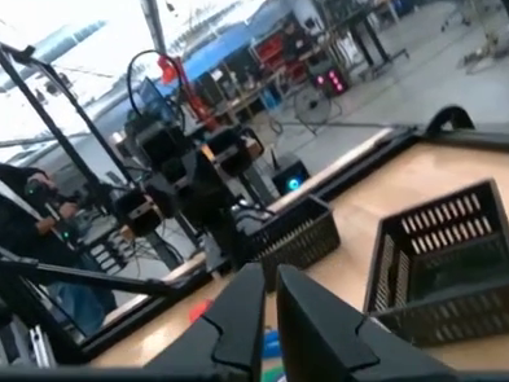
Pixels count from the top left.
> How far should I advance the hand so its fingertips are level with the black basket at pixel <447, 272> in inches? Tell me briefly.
The black basket at pixel <447, 272>: 9.9 in.
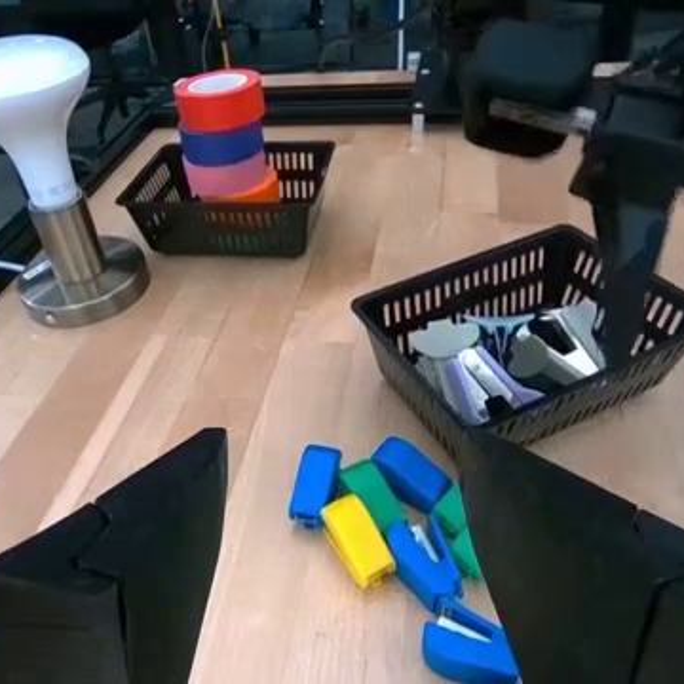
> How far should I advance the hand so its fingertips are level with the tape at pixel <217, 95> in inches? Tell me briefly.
The tape at pixel <217, 95>: 14.4 in.
